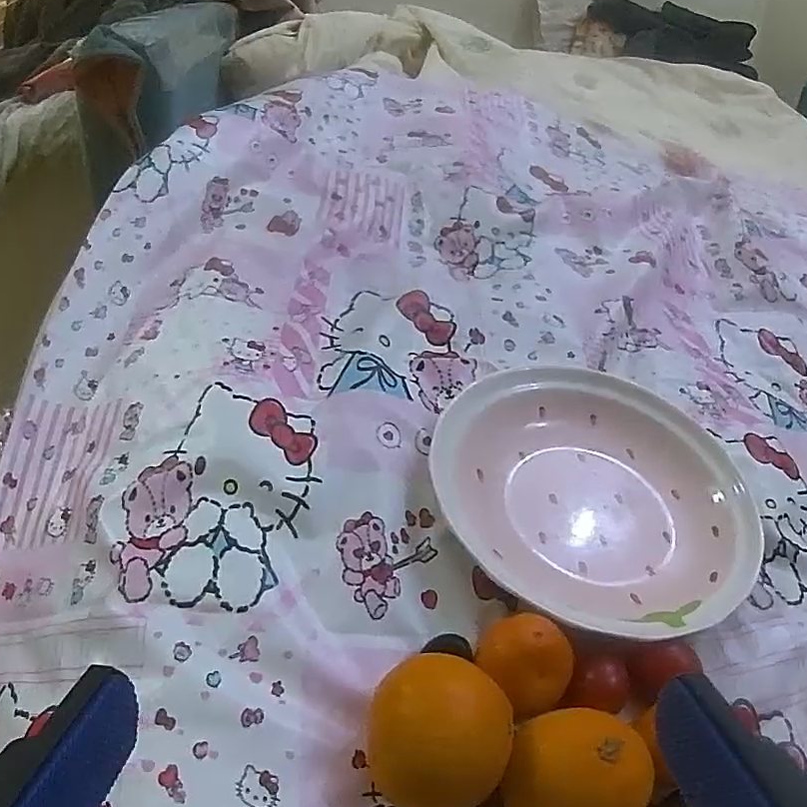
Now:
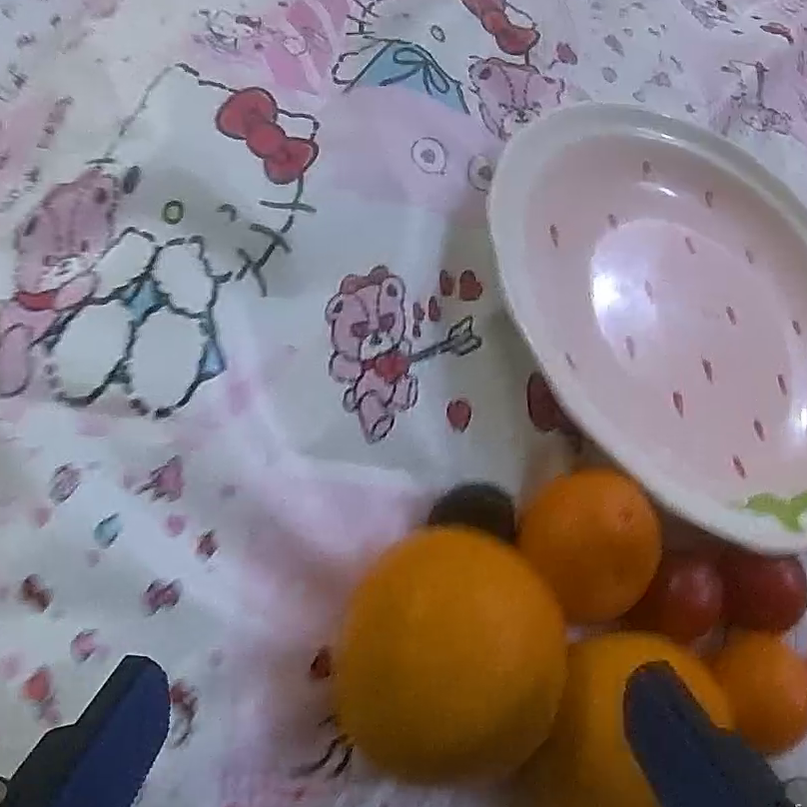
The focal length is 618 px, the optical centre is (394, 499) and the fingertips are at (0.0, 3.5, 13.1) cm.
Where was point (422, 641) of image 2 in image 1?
[414, 708]
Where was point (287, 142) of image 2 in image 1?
[296, 436]
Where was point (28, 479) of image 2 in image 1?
[156, 651]
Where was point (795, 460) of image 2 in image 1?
[681, 584]
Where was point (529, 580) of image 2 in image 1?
[481, 677]
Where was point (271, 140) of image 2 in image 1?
[286, 436]
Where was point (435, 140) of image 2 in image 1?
[391, 423]
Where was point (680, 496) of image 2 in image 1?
[588, 622]
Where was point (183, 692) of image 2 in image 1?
[267, 778]
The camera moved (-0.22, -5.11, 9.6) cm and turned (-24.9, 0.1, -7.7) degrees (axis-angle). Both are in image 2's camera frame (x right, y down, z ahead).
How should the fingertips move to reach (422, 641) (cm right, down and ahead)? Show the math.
In image 1: (414, 708)
Lens distortion: small
Without the rotation = (414, 708) rotated by (24.9, -0.1, 7.7) degrees = (403, 433)
Shift in y = 433 - 641 = -208 px
Pixels from centre = 433 - 499 = -66 px
Depth = (focal length × move down - pixels from centre × move ahead) / shift = (618 × (-5.11) - (-66) × 9.6) / (-208) = (-3157.98 - (-633.6)) / (-208) = -2524.38 / (-208) = 12.1 cm
Right of the camera = (x - centre x) × depth / focal length = (422 - 394) × 12.1 / 618 = 0.5 cm
Down from the camera = (y - centre y) × depth / focal length = (641 - 499) × 12.1 / 618 = 2.8 cm
Offset = (right, down, depth) - fingertips = (0.5, 2.8, 12.1) - (0.0, 3.5, 13.1) = (0.5, -0.7, -1.0) cm
Would closing now pinch that exact spot? yes
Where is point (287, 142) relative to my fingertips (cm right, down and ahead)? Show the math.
In image 1: (296, 436)
Lens distortion: too large to triangulate
Depth ≈ 18.6 cm
Right of the camera ≈ -3.7 cm
Down from the camera ≈ -12.4 cm
Offset = (right, down, depth) - fingertips = (-3.7, -12.4, 18.6) - (0.0, 3.5, 13.1) = (-3.7, -15.9, 5.5) cm
Would closing now pinch that exact spot? no
